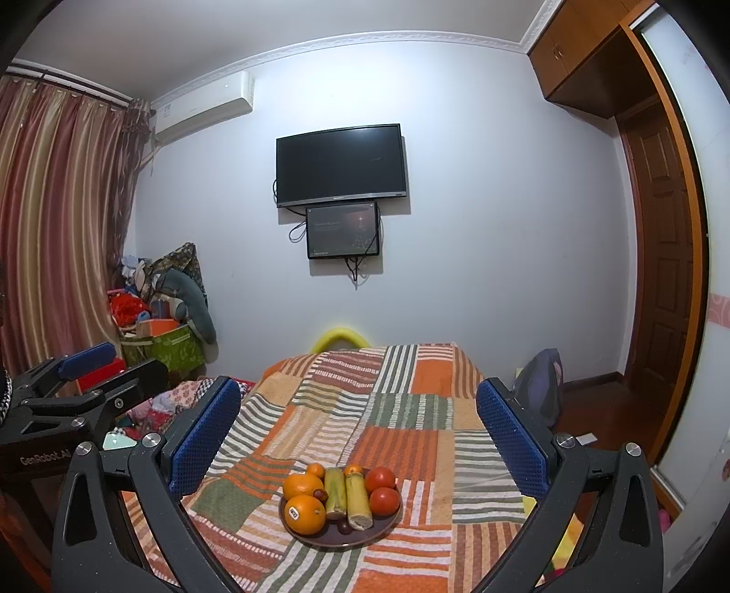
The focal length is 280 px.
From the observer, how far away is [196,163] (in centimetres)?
157.6

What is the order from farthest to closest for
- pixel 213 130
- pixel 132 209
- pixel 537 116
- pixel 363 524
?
pixel 132 209 → pixel 213 130 → pixel 537 116 → pixel 363 524

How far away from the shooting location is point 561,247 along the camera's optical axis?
1380mm

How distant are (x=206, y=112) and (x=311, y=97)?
0.735 metres

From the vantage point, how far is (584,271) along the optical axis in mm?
1380

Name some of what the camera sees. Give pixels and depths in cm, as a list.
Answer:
- dark round plate (383, 527): 30.5 cm
- patchwork bedspread (402, 406): 67.6 cm
- dark bag (541, 379): 127.5 cm

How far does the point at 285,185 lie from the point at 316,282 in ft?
1.919

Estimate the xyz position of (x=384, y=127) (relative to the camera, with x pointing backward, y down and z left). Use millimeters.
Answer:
(-1349, -969, -153)

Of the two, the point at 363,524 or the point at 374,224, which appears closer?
the point at 363,524

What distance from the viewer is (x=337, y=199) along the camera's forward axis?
1.452 m

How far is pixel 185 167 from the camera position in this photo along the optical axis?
62.57 inches

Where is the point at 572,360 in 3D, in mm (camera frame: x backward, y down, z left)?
(-1487, 392, -1470)

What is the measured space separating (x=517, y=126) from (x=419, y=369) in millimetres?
1588

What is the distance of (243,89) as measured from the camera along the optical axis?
4.350 ft

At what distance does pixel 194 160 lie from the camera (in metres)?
1.574

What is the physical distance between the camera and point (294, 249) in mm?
1594

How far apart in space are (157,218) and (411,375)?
2.071 meters

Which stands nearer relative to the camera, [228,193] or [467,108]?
[467,108]
